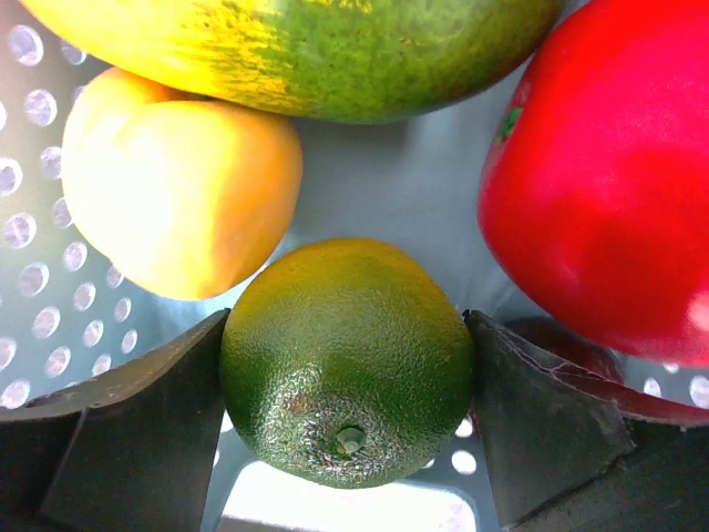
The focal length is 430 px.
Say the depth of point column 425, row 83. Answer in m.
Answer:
About 0.095 metres.
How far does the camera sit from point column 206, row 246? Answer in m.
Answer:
About 0.113 metres.
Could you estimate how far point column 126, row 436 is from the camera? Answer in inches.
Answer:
About 3.0 inches.
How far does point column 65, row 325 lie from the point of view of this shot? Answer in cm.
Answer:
About 13.6 centimetres.
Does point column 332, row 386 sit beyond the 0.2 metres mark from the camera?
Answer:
No.
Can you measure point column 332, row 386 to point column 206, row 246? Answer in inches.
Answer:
About 1.9 inches.
